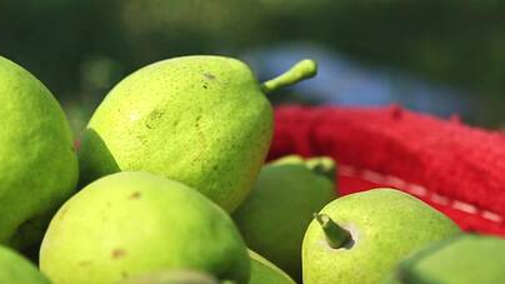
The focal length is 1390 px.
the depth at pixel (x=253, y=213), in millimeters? 558 mm
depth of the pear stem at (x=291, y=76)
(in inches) 22.0 in
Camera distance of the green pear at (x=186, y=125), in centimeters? 50.9 cm
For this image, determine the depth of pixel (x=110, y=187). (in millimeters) 446 mm
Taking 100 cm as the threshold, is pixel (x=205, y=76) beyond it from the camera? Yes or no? no
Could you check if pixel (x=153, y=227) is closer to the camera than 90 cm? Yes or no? yes
